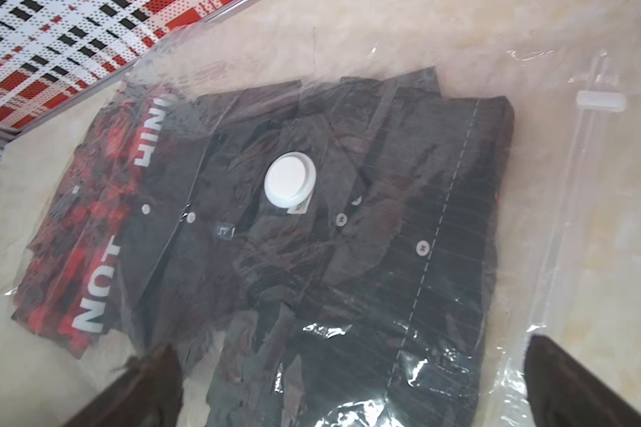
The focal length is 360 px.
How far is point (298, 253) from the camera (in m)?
0.32
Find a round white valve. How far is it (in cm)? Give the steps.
Position in the image: (290, 179)
Opposite edges: (290, 152), (290, 208)
Apparent size = 208 - 152 = 56 px
Actual size: about 5.8 cm
Depth = focal length * actual size / apparent size = 360 * 5.8 / 56 = 37.3 cm
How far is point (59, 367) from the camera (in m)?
0.45
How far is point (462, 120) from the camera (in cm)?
30.8
